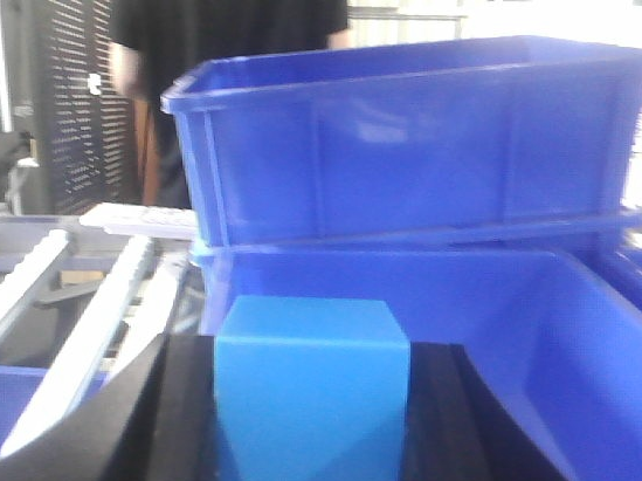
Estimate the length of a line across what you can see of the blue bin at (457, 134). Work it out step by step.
Physical size ≈ 43.7 cm
Edges: (184, 156), (635, 121)
Size in the image = √((635 - 184)² + (156 - 121)²) = 452 px
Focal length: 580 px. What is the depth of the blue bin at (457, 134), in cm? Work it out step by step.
Depth = focal length · physical size / size in the image = 580 · 43.7 / 452 = 56.1 cm
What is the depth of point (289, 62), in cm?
82.3
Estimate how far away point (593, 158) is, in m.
0.57
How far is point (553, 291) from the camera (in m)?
0.57
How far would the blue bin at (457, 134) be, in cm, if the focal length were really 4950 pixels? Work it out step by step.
Depth = focal length · physical size / size in the image = 4950 · 43.7 / 452 = 478.6 cm
